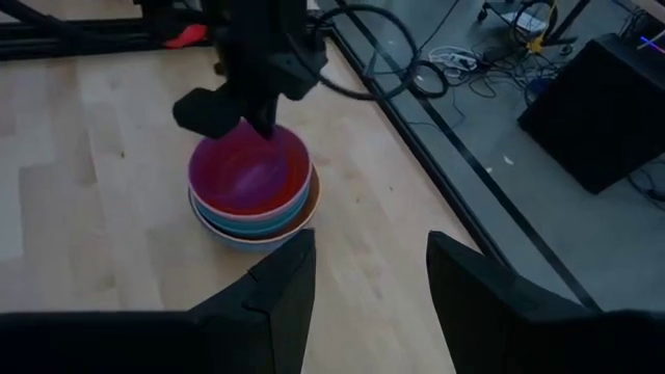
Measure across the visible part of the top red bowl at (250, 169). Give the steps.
Actual span ≈ 14.7 cm
Edge pixels: (189, 168), (310, 168)
Apparent span = 310 − 189 = 121 px
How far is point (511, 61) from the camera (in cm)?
254.6
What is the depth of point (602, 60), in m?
1.609
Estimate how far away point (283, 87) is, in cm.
34.0
